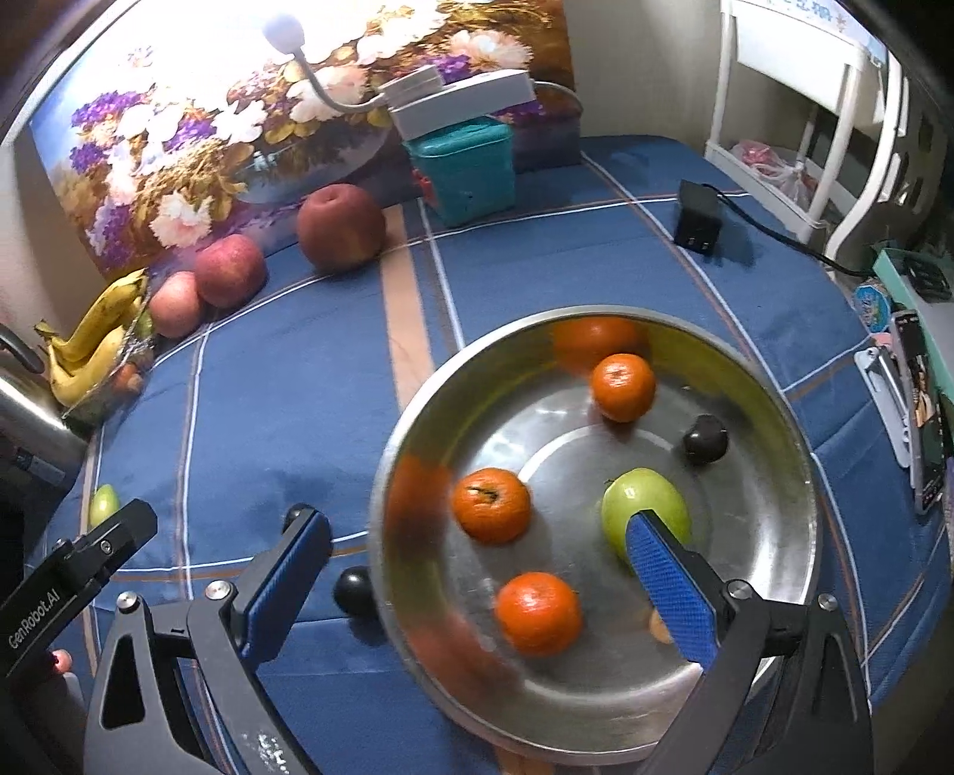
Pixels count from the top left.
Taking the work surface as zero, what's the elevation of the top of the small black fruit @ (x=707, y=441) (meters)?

0.020

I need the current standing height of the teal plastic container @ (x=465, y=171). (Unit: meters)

0.083

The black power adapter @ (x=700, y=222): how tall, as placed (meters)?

0.039

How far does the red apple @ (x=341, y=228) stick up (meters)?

0.063

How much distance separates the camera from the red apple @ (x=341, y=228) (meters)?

0.249

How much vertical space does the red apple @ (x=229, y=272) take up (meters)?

0.055

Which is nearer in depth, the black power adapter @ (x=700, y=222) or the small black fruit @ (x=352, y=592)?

small black fruit

